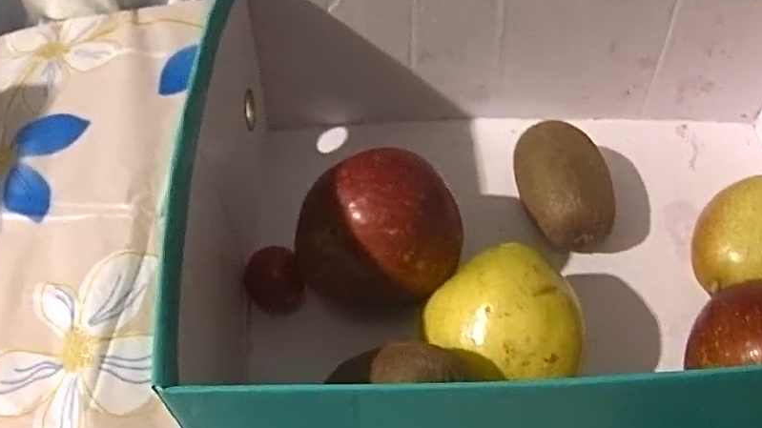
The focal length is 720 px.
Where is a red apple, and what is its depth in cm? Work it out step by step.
Position in the image: (379, 226)
Edges: (295, 246), (460, 213)
Size in pixels = √((460 - 295)² + (246 - 213)²) = 168 px
True size ≈ 6.4 cm
Depth = focal length × true size / size in pixels = 720 × 6.4 / 168 = 27.4 cm
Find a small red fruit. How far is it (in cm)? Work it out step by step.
Position in the image: (273, 274)
Edges: (264, 248), (282, 313)
Size in pixels = √((282 - 264)² + (313 - 248)²) = 67 px
True size ≈ 2.8 cm
Depth = focal length × true size / size in pixels = 720 × 2.8 / 67 = 30.1 cm
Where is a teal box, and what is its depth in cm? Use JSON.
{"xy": [707, 71], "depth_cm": 34.5}
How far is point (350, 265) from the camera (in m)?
0.259
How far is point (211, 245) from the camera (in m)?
0.238
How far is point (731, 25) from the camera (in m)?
0.318
